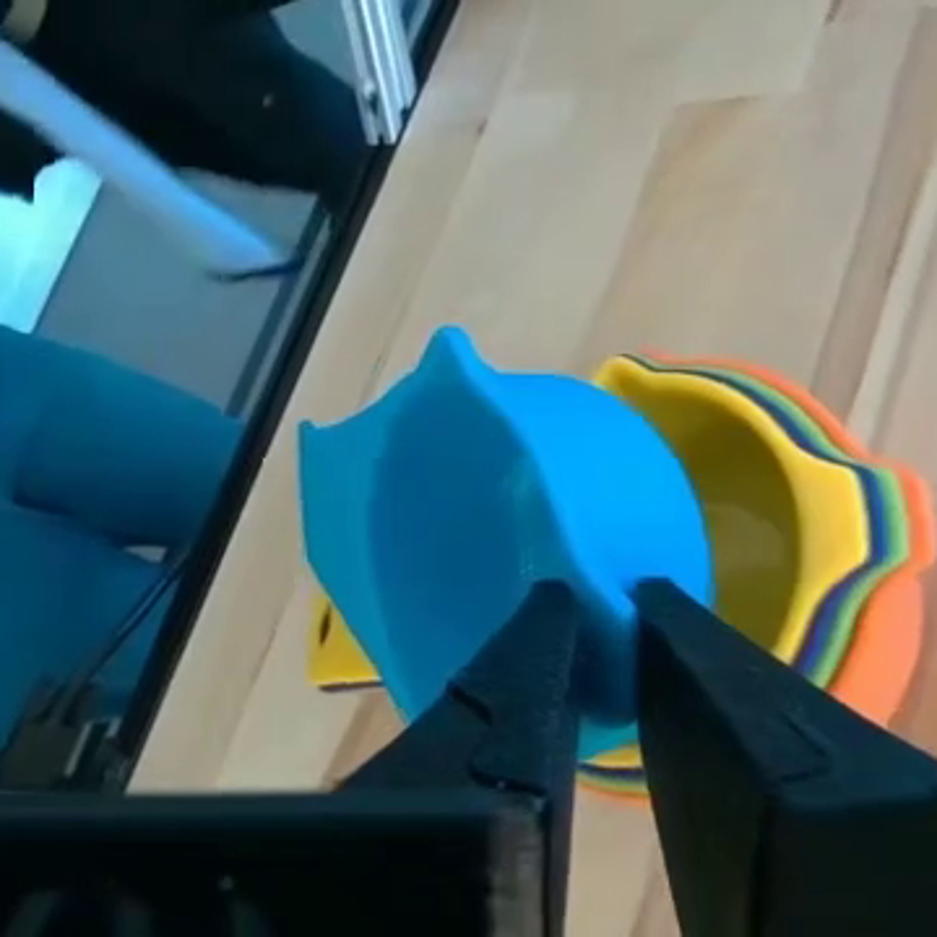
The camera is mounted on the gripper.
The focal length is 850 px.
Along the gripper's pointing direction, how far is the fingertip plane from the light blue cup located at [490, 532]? Roughly 1.0 cm ahead of the tips.
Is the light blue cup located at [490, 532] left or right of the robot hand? Should be left.
